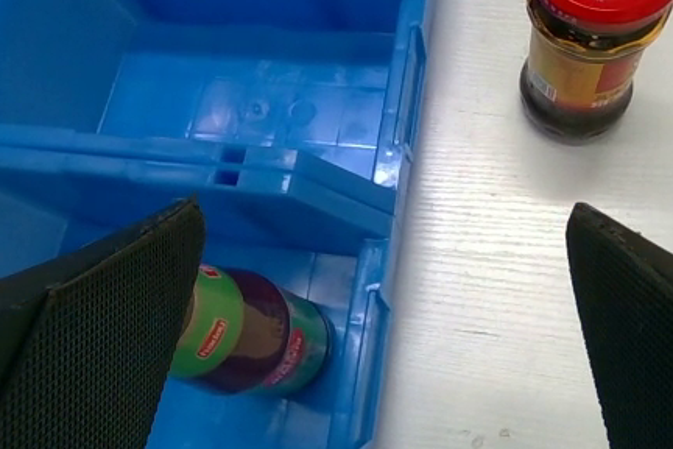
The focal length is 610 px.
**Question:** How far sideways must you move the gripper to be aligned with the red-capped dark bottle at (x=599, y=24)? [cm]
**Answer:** 8.5 centimetres right

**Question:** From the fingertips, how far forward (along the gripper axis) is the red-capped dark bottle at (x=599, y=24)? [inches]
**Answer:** ~4.7 inches

